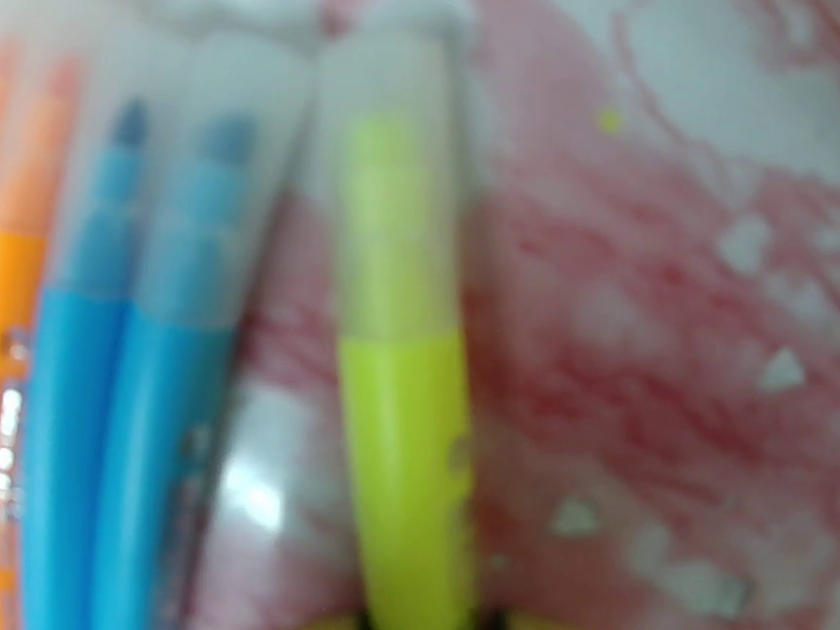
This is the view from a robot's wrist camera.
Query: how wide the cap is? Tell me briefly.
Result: roughly 0.015 meters
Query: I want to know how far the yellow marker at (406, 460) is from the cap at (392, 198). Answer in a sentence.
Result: They're about 0.031 meters apart.
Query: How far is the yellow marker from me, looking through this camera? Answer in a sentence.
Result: It's 0.076 meters away.
